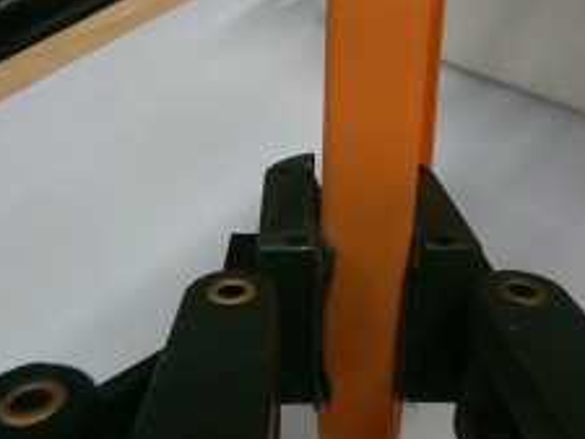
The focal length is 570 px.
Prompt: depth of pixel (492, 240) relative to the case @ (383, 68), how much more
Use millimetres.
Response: About 166 mm.

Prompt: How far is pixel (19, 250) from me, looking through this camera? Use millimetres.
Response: About 281 mm.

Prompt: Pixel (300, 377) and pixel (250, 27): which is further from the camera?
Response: Pixel (250, 27).

